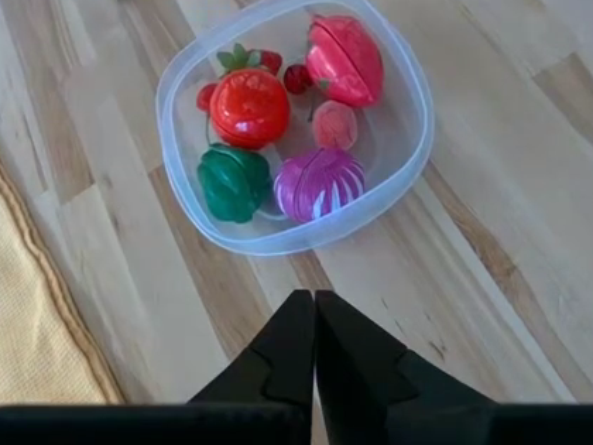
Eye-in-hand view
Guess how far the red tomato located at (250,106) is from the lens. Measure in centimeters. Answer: 28.5 cm
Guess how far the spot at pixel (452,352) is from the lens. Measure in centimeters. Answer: 25.5 cm
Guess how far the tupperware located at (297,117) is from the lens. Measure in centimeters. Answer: 31.4 cm
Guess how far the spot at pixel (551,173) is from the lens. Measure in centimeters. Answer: 26.5 cm
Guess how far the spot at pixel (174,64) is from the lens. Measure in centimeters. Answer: 34.4 cm
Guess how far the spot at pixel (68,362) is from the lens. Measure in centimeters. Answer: 29.9 cm
